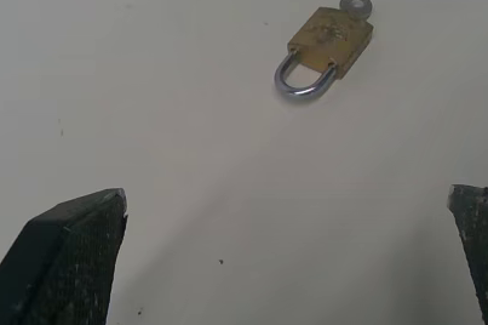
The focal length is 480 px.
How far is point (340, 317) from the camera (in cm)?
12.7
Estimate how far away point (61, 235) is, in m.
0.072
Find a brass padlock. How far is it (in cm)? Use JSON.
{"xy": [332, 39], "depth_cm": 17.5}
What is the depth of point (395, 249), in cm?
13.4
